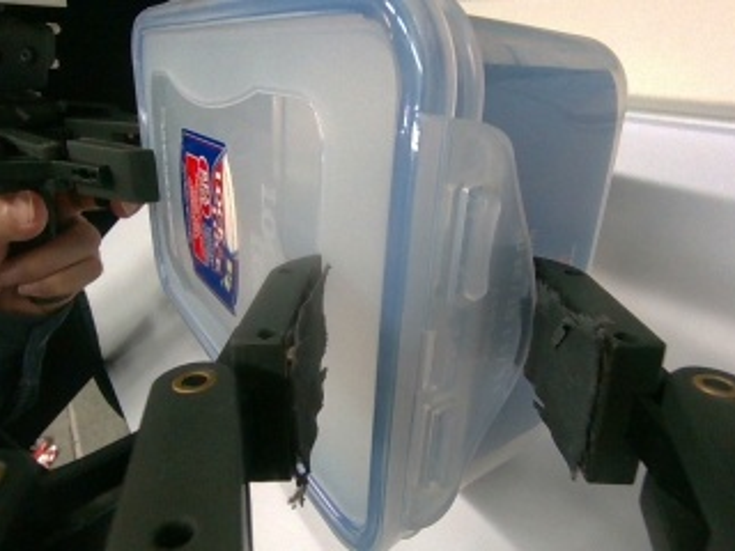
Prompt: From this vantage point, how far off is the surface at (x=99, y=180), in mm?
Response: It's 213 mm away.

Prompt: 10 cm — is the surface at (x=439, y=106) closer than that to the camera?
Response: yes

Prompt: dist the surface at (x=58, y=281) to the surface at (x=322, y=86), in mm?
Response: About 263 mm apart.

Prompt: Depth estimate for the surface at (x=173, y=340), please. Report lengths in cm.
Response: Estimated at 35.7 cm.

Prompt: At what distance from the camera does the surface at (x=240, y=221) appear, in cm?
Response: 16.9 cm, roughly.

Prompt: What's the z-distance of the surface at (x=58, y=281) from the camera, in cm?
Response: It's roughly 28.9 cm from the lens.

